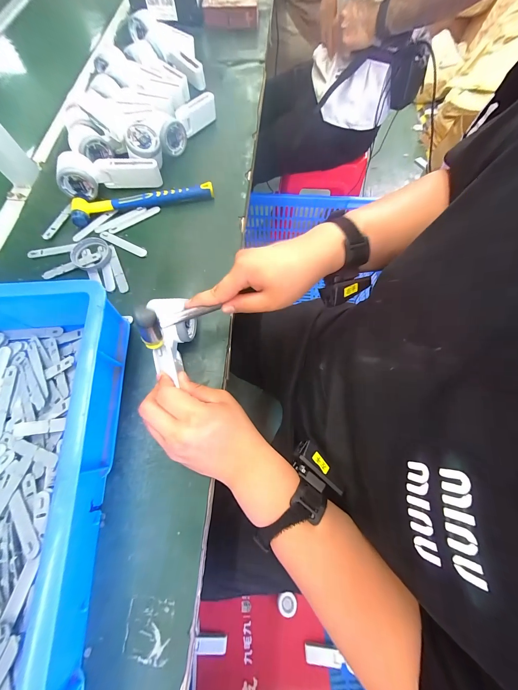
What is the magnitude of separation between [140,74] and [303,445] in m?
0.786

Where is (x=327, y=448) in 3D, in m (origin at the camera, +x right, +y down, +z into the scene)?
(0.088, 0.131, 0.321)

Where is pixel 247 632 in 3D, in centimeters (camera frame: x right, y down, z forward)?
(-3.8, 92.4, 81.2)

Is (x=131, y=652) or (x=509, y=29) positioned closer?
(x=131, y=652)

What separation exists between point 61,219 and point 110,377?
0.326m

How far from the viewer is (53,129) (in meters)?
0.507

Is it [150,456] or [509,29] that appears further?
[509,29]

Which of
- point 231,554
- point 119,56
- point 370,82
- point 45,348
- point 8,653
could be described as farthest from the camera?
point 370,82

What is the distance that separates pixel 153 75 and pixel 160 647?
0.923 metres

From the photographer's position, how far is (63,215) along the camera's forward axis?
44.3 centimetres

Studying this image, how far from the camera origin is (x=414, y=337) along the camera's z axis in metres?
0.241

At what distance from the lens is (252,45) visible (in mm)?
644

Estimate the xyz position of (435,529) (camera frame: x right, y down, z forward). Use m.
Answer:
(0.122, 0.127, 0.175)

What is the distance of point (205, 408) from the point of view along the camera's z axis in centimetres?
26.1

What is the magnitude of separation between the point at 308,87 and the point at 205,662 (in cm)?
174.1

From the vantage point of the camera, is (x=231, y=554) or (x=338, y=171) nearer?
(x=231, y=554)

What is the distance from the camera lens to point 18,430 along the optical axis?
29.4 centimetres

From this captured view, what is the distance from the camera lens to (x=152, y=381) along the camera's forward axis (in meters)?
0.352

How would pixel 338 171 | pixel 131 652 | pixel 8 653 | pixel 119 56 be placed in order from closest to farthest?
pixel 8 653
pixel 131 652
pixel 119 56
pixel 338 171

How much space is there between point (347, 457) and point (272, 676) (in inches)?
38.51

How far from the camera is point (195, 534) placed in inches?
11.38

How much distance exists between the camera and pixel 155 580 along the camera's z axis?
0.894 ft

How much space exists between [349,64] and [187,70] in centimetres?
43.1
